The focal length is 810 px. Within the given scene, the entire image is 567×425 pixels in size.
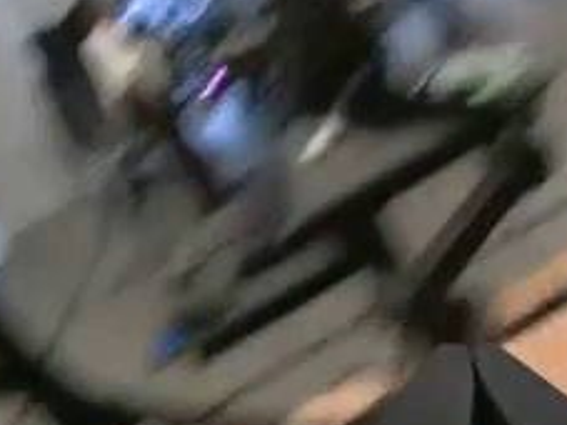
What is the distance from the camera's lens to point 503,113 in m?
1.149

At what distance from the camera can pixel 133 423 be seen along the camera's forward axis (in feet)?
2.768

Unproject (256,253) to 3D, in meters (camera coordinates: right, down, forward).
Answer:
(-0.038, 0.066, 1.313)

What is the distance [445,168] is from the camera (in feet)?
3.853

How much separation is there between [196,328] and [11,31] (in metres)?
3.851

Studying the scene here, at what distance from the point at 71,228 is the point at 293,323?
3398mm

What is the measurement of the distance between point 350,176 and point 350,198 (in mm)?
49

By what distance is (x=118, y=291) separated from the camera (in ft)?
11.945

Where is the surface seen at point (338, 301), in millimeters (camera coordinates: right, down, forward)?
(89, 138, 1259)

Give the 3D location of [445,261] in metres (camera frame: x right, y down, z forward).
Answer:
(0.171, 0.051, 0.830)

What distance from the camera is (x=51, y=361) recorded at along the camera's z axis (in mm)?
809

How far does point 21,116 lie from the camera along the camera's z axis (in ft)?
15.697

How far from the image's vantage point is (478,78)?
1.205m

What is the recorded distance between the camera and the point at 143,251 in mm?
3683

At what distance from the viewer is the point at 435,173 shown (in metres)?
1.176
